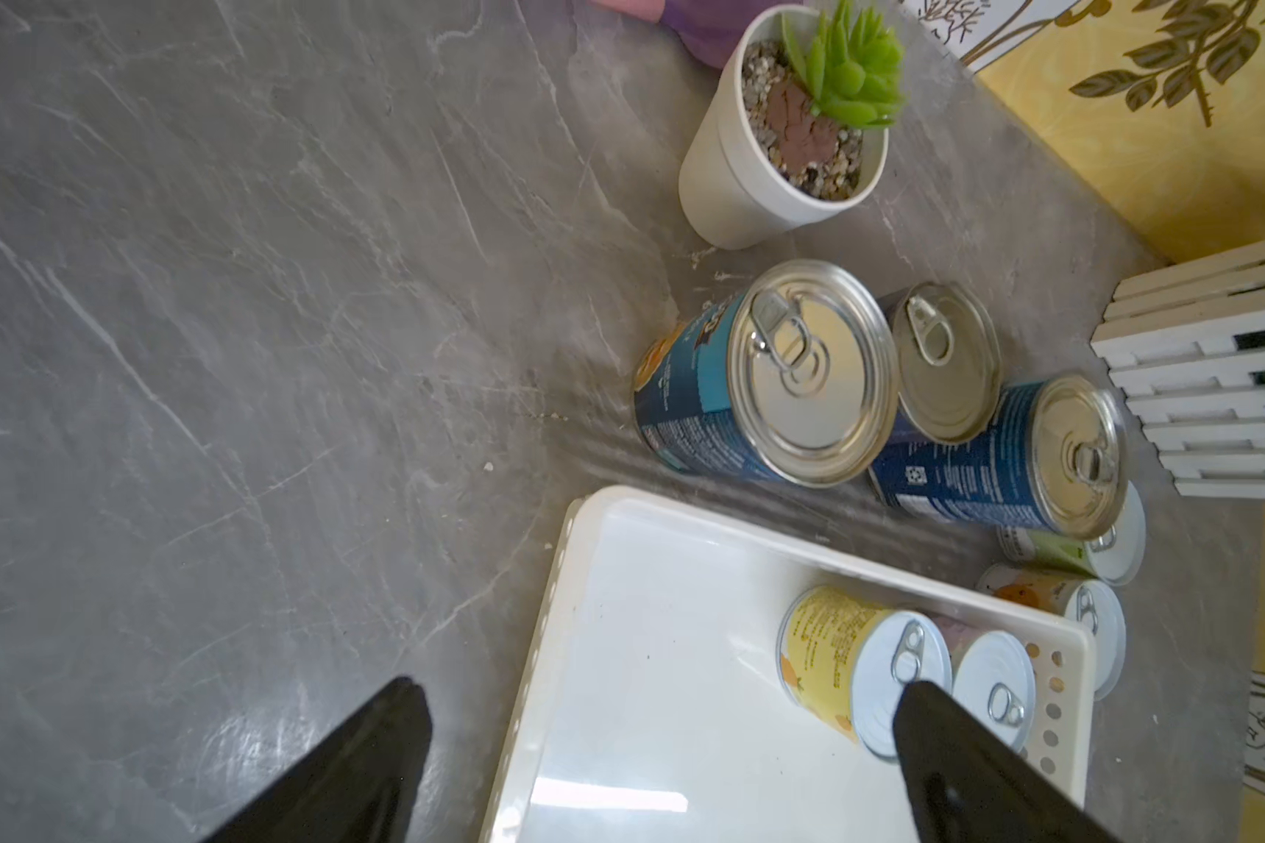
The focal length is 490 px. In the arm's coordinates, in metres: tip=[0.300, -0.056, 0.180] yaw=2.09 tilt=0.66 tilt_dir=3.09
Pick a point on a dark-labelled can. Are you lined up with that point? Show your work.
Dark-labelled can: pixel (1040, 470)
Going straight down, the gripper lands at: (553, 593)
Offset right in the image ~ 0.243 m
Offset up in the image ~ 0.041 m
Image right, in the arm's axes = (cos(yaw), sin(yaw)) = (cos(2.09), sin(2.09)) = (-0.496, 0.868)
Image up, in the arm's axes = (-sin(yaw), cos(yaw)) = (-0.868, -0.496)
Move = offset right * image right + offset up * image up = 0.243 * (-0.496, 0.868) + 0.041 * (-0.868, -0.496) = (-0.156, 0.191) m
Goal = tip + move = (0.300, -0.056) + (-0.156, 0.191) = (0.144, 0.135) m
Length of the move = sqrt((-0.156)**2 + 0.191**2) = 0.247 m
Lined up (within 0.02 m)? 0.247 >= 0.02, so no
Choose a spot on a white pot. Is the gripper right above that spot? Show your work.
White pot: pixel (740, 200)
Going straight down, the gripper lands at: (553, 593)
Offset right in the image ~ 0.099 m
Offset up in the image ~ 0.171 m
Image right, in the arm's axes = (cos(yaw), sin(yaw)) = (cos(2.09), sin(2.09)) = (-0.496, 0.868)
Image up, in the arm's axes = (-sin(yaw), cos(yaw)) = (-0.868, -0.496)
Move = offset right * image right + offset up * image up = 0.099 * (-0.496, 0.868) + 0.171 * (-0.868, -0.496) = (-0.198, 0.001) m
Goal = tip + move = (0.300, -0.056) + (-0.198, 0.001) = (0.102, -0.055) m
Length of the move = sqrt((-0.198)**2 + 0.001**2) = 0.198 m
Lined up (within 0.02 m)? 0.198 >= 0.02, so no
